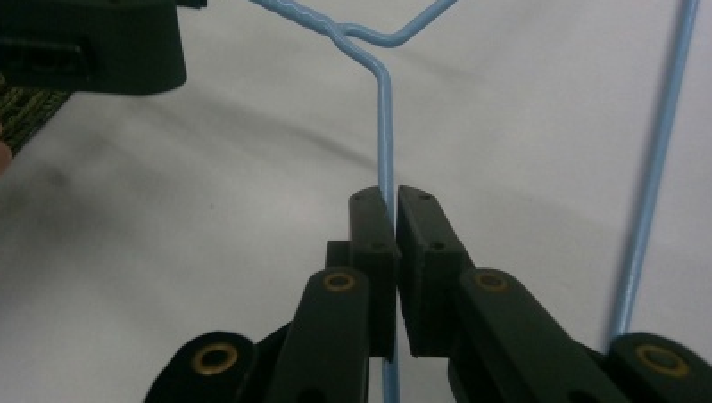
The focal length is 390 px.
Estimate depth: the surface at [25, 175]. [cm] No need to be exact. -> Roughly 22 cm from the viewpoint.
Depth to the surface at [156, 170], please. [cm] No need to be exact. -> Its depth is about 19 cm.
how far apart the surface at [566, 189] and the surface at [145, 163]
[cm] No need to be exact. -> roughly 19 cm
